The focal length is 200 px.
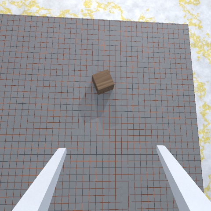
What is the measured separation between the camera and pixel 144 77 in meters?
0.493

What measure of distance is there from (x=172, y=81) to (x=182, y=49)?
0.309 feet

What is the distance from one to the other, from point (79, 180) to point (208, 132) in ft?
3.042

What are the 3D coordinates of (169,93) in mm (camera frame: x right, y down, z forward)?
(160, -30, 488)

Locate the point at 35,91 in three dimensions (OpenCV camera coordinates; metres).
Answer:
(-0.165, -0.033, 0.471)

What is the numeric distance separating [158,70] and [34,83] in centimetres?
30.5

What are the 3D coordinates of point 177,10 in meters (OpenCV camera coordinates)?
(0.466, -0.613, 1.271)

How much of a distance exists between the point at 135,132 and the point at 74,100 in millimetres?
163

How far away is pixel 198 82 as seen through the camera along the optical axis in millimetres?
1168

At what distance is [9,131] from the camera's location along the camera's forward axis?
44.9 centimetres

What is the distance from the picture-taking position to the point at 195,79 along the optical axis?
117.2 centimetres

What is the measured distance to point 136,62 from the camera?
50.1 centimetres

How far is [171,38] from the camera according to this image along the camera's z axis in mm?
521

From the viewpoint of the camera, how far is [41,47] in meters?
0.497

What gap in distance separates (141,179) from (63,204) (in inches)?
6.90

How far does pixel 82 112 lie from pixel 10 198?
232 millimetres

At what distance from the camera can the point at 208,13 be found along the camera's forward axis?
4.195 ft

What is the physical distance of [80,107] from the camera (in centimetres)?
46.8
